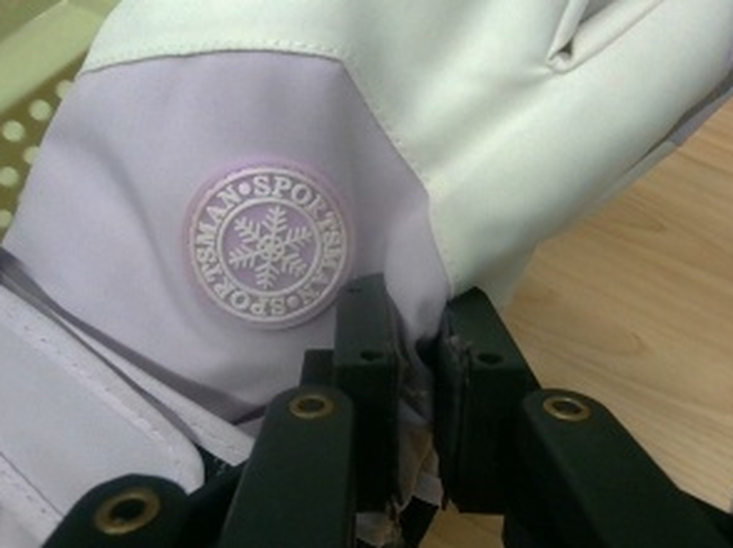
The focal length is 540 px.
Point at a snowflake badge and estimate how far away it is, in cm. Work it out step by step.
Pixel: (268, 222)
Endpoints: (188, 246), (350, 246)
Size in the image = 350 - 188 = 162 px
Real size ≈ 2.8 cm
Distance = focal length · real size / size in the image = 540 · 2.8 / 162 = 9.3 cm
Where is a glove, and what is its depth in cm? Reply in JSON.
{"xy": [253, 100], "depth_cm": 8.7}
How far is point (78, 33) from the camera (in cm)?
38.2
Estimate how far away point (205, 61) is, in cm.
8.6
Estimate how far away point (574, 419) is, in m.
0.068
